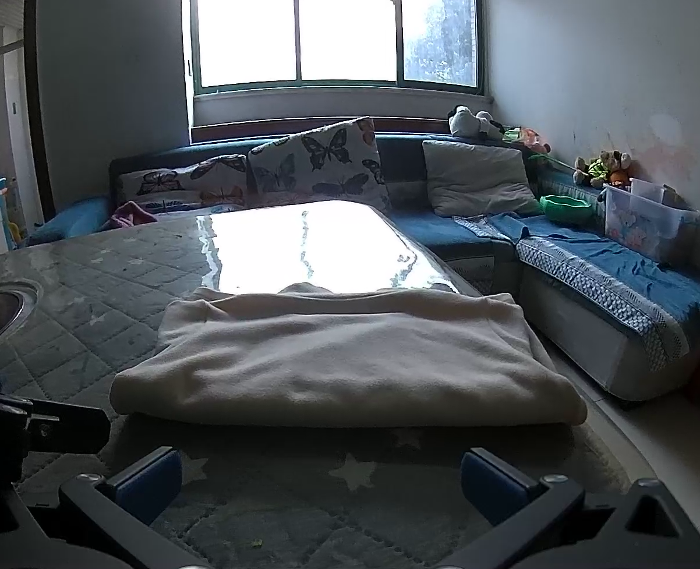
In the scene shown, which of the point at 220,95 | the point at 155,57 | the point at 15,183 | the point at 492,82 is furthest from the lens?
the point at 15,183

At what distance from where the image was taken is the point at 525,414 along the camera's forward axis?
23.0cm

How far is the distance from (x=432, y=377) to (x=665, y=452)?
4.335 ft

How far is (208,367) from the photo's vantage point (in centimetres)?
26.1

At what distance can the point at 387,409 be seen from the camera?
236 mm

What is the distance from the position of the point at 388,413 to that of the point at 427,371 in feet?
0.134

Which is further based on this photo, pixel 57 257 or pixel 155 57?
pixel 155 57

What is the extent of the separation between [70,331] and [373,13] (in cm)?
304.4

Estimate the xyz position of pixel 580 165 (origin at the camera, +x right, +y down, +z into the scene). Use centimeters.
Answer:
(124.0, -68.2, 204.6)

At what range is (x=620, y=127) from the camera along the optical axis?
5.994 ft

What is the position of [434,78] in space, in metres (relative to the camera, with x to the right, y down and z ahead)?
(0.629, -1.536, 2.901)

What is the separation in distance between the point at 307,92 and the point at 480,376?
2.735 m

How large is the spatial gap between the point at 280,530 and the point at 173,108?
2.186 metres

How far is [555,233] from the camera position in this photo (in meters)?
1.739

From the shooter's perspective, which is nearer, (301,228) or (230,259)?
(230,259)

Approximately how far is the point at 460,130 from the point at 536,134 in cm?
54.3

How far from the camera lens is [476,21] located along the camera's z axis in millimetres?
2760

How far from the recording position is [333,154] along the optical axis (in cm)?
197.8

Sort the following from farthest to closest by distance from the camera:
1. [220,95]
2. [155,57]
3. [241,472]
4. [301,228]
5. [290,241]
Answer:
[220,95] > [155,57] > [301,228] > [290,241] > [241,472]

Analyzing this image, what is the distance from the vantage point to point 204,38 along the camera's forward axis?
2.435m

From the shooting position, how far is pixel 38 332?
0.357m

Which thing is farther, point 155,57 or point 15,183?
point 15,183

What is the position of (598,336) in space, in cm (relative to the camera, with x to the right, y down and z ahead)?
(85.9, 14.8, 130.9)
